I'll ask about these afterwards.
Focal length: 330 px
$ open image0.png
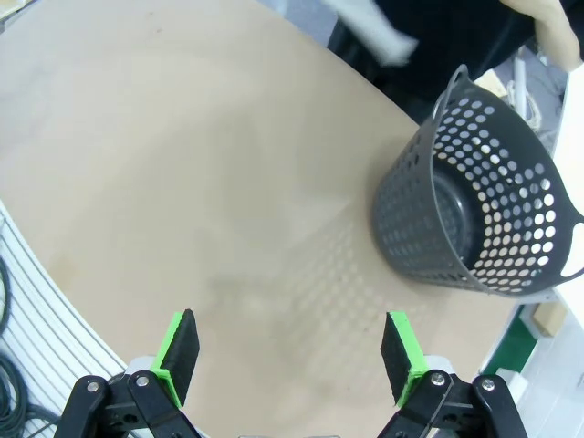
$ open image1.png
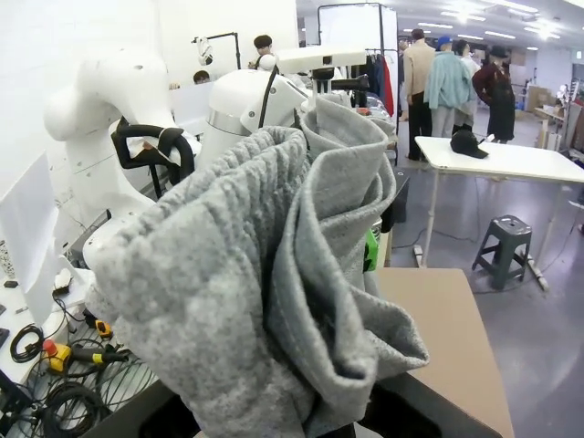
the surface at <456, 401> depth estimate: 50.1 centimeters
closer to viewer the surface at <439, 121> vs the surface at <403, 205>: The surface at <403, 205>
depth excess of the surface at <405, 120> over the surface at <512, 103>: 149.0 centimeters
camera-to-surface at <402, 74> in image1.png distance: 395.3 centimeters
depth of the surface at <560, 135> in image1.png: 332.2 centimeters
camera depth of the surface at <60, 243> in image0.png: 39.8 centimeters
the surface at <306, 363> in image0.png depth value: 43.1 centimeters
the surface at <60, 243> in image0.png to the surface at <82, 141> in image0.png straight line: 16.0 centimeters
